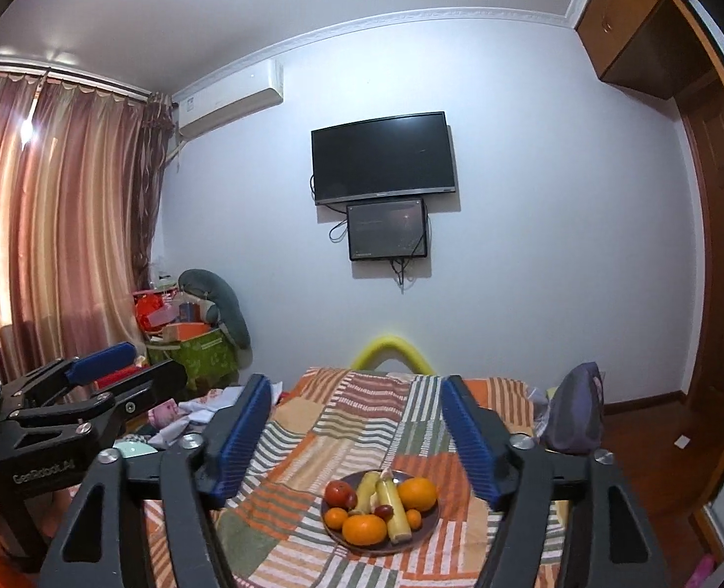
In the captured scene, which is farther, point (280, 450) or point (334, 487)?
point (280, 450)

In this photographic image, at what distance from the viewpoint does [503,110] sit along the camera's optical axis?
1.298m

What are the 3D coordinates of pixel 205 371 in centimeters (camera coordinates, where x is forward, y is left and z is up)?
(156.0, 90.3, -44.1)

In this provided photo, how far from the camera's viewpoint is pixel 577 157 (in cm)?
122.0

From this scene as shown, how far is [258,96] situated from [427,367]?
6.259 ft

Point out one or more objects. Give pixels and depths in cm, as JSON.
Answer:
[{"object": "dark round plate", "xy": [425, 536], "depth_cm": 33.6}, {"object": "grey bag", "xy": [573, 413], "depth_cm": 113.7}, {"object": "red tomato", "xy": [340, 493], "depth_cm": 41.1}, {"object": "patchwork cloth", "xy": [289, 522], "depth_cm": 38.7}]

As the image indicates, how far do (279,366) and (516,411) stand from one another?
1492 mm

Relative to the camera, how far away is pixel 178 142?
1.870 m

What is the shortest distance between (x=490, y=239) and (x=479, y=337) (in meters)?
0.500

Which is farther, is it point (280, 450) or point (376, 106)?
point (376, 106)

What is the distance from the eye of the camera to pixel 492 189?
1383 mm

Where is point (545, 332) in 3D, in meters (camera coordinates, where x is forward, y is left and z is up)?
(1.392, -0.969, -0.192)

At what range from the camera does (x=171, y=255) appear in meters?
1.972

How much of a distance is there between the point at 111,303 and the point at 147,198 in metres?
0.830

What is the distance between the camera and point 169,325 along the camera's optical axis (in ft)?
4.828

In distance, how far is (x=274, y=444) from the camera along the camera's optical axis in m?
0.602

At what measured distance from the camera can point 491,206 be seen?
1.396m

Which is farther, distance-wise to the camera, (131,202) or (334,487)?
(131,202)
